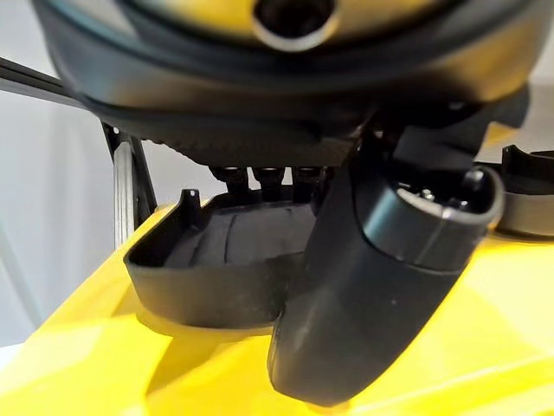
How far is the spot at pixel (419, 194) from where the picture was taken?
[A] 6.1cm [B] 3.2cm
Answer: [A]
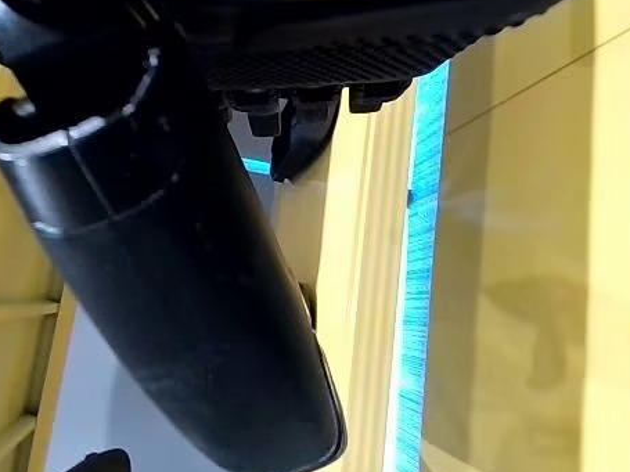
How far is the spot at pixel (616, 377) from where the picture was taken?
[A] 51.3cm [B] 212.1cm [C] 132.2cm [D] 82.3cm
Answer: [A]
